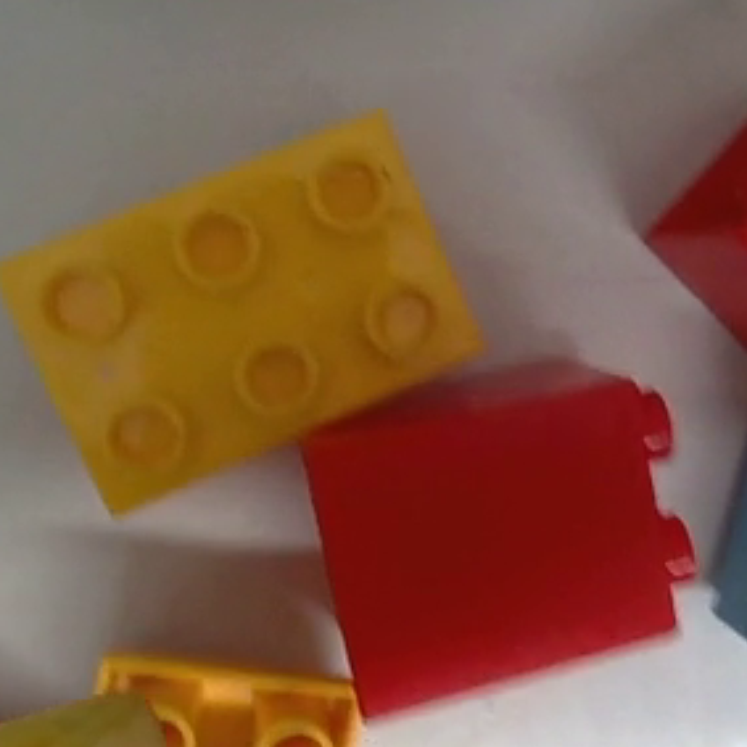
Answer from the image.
### Work out the camera-relative left/right, up/down and forward/back move that takes the long yellow lego seen at <273, 296> to the spot where the yellow brick seen at <259, 745> is. In centimeters, please. Count right and up and forward as positive. Return JSON.
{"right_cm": -0.2, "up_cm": -5.2, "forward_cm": 0.1}

### Is a gripper opening of 2 centimeters wide enough to fit around the long yellow lego seen at <273, 296>? Return JSON.
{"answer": false}

